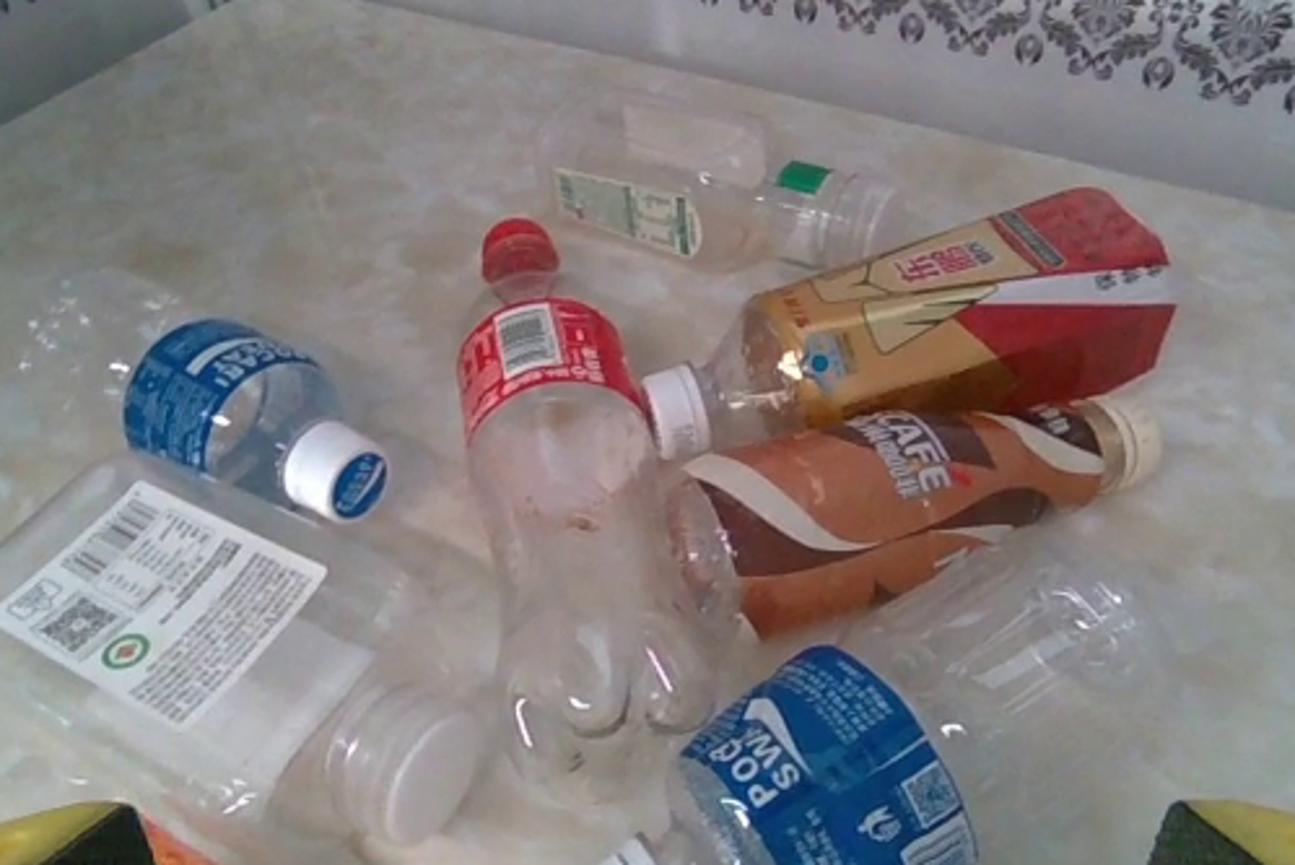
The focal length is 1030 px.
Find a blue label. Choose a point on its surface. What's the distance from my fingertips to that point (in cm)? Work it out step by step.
Where the fingertips would meet: pixel (656, 854), depth ≈ 9.3 cm
Blue label: pixel (823, 767), depth ≈ 23.3 cm
Ahead = object depth − fingertip depth = 23.3 − 9.3 = 14.0 cm
Right of the fingertips ≈ 3.9 cm
Down from the fingertips ≈ 3.3 cm
Distance = √(ahead² + right² + down²) = √(14.0² + 3.9² + 3.3²) = 14.9 cm
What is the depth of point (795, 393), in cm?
33.3
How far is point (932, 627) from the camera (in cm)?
26.1
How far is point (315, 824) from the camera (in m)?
0.289
